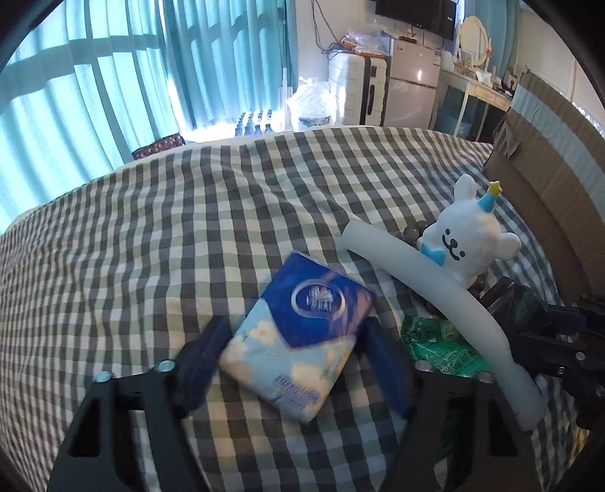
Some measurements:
the surface at (215, 224) depth estimate: 16 cm
the surface at (404, 262) depth from viewpoint: 12 cm
depth to the surface at (114, 240): 16 cm
depth at the surface at (103, 249): 15 cm
